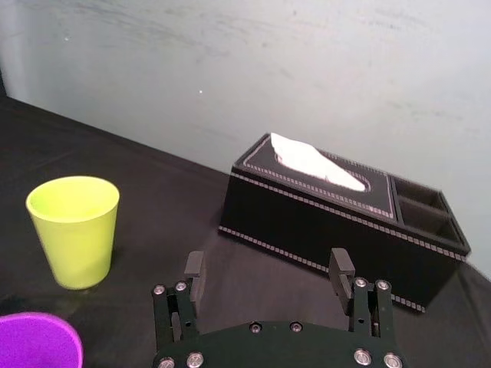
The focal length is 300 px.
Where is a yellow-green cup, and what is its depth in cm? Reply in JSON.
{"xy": [74, 231], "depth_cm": 21.8}
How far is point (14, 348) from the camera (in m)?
0.160
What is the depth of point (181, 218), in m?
0.373
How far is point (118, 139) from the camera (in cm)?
50.8
